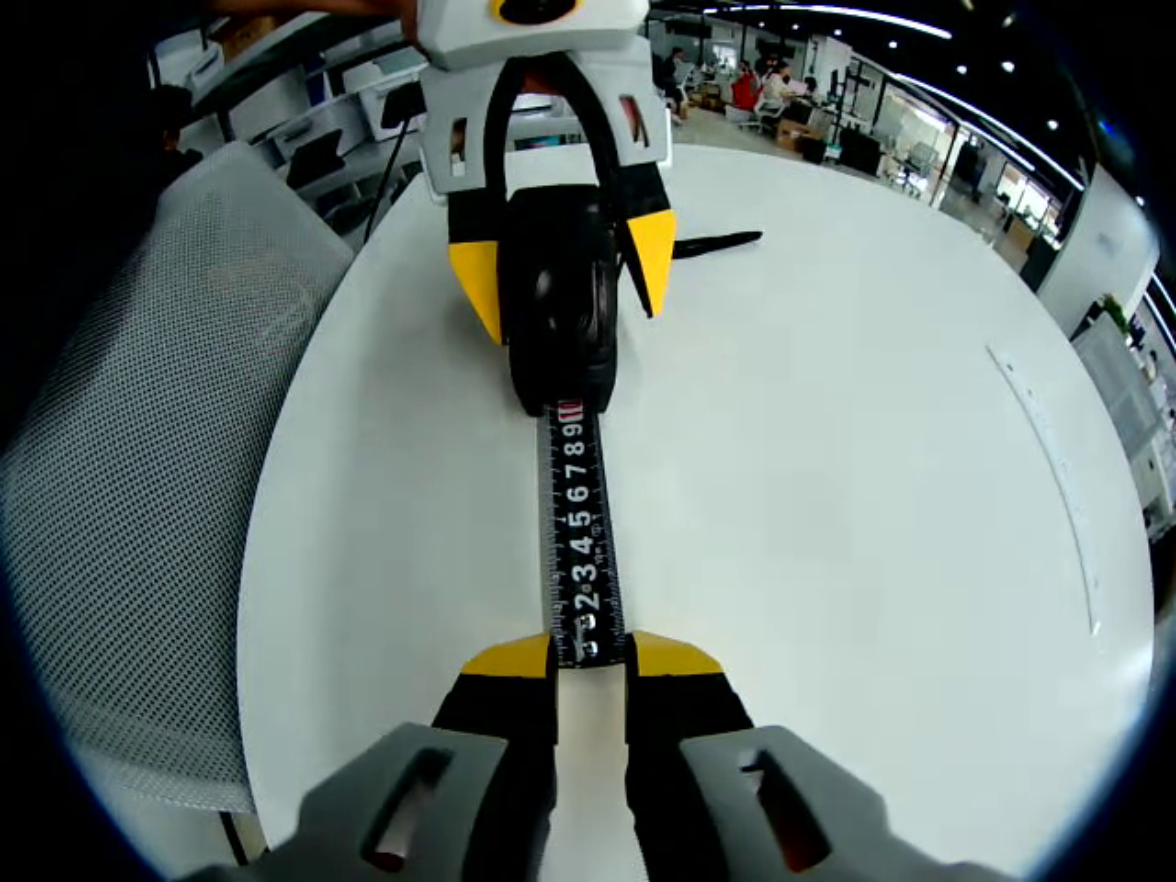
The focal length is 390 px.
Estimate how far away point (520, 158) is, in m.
0.39
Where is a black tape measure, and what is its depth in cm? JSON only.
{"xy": [574, 506], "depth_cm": 13.7}
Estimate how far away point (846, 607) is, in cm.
12.5
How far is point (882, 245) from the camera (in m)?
0.29
